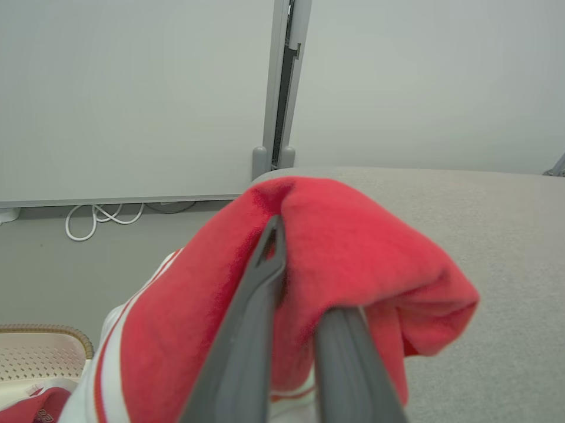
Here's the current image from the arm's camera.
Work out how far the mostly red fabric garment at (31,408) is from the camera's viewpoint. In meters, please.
From where the picture was taken, the mostly red fabric garment at (31,408) is about 0.343 m away.

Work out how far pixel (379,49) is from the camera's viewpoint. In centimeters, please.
The depth of pixel (379,49) is 66.6 cm.

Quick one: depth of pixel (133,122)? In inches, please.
Pixel (133,122) is at a depth of 27.0 in.

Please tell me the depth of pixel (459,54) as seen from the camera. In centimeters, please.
Along the camera's viewing axis, pixel (459,54) is 69.8 cm out.

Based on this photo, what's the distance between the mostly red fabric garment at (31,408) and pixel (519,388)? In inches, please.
The vector from the mostly red fabric garment at (31,408) to pixel (519,388) has a length of 21.0 in.

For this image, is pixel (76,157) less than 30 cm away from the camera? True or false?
False

